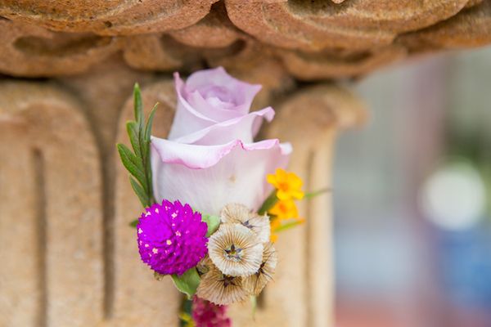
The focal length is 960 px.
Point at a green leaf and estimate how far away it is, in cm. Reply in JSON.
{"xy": [132, 163], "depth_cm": 35.7}
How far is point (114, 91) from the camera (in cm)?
40.7
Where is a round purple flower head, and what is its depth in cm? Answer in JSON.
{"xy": [171, 237], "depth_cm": 33.3}
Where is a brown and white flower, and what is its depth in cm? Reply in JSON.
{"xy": [236, 250], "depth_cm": 33.8}
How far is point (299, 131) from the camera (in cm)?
43.0
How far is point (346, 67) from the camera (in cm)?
42.1
